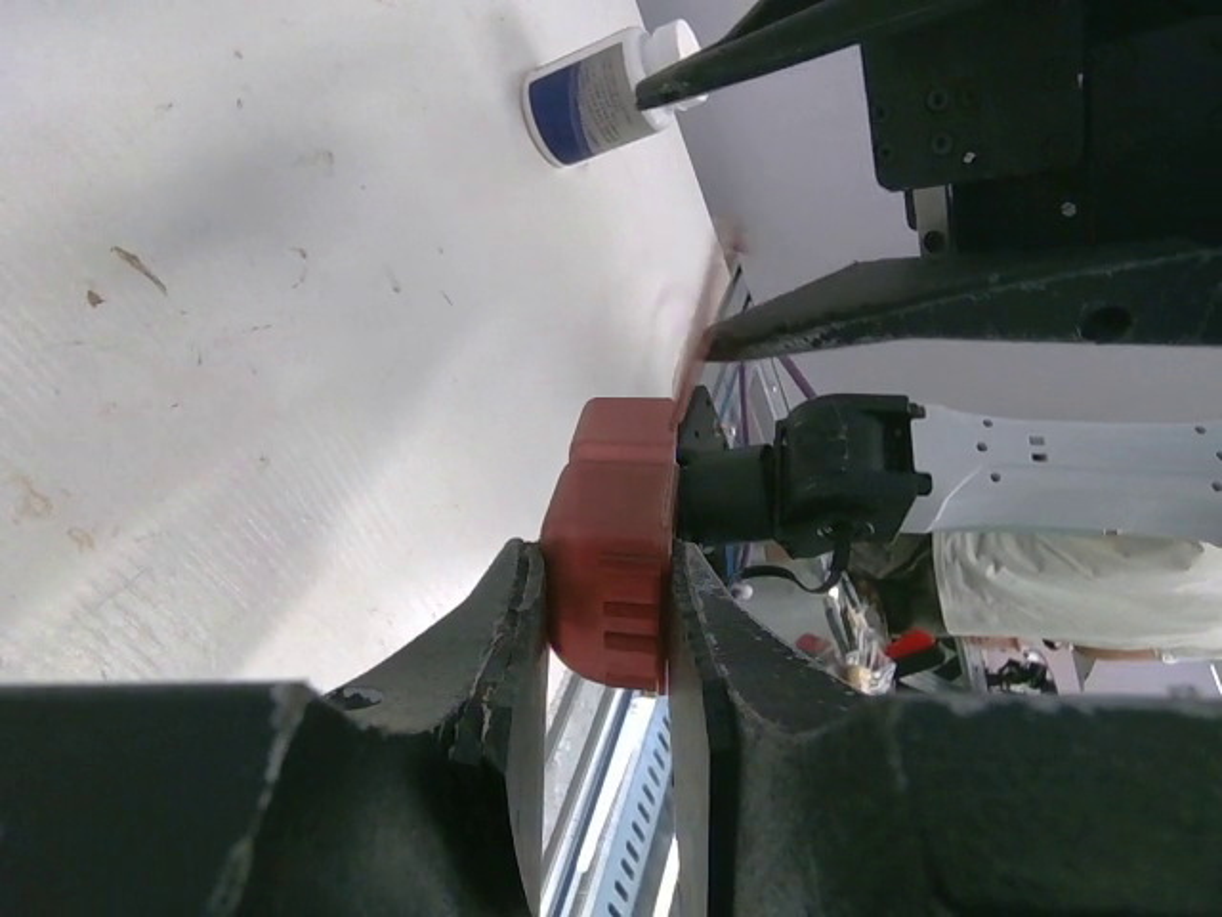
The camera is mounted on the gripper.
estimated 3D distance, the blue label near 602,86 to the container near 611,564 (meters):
0.314
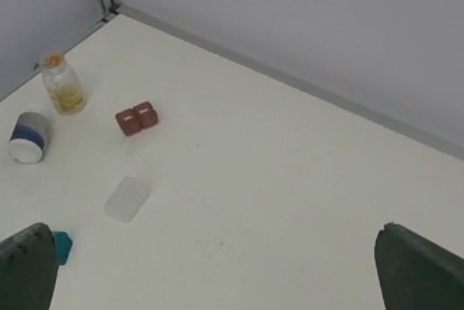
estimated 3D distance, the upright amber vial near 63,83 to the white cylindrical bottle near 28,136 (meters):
0.103
